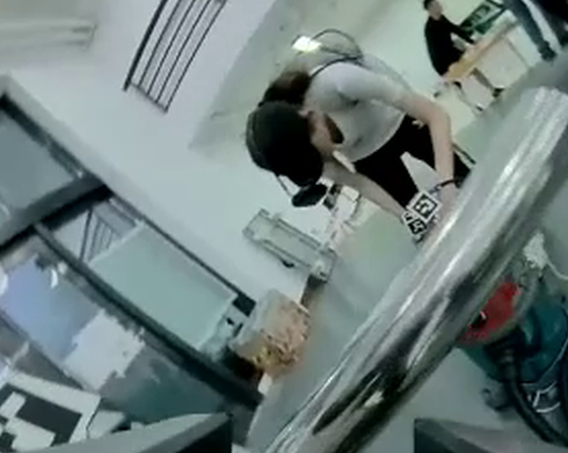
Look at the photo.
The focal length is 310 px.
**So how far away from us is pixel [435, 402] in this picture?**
3 ft

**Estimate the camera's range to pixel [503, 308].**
2 ft

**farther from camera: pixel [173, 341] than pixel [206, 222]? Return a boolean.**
false

